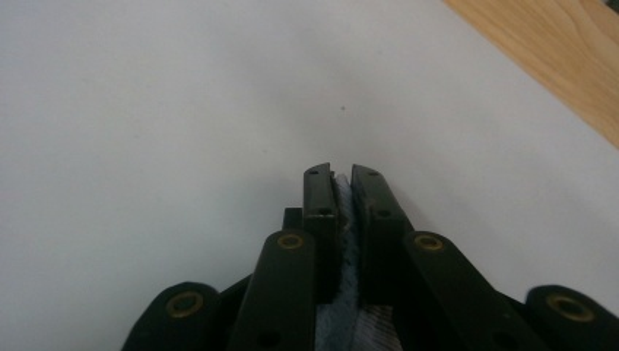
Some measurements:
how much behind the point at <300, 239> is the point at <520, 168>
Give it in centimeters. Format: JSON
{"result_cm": 6.2}
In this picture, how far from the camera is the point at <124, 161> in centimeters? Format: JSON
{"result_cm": 12.6}
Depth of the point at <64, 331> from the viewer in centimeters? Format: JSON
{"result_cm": 10.9}
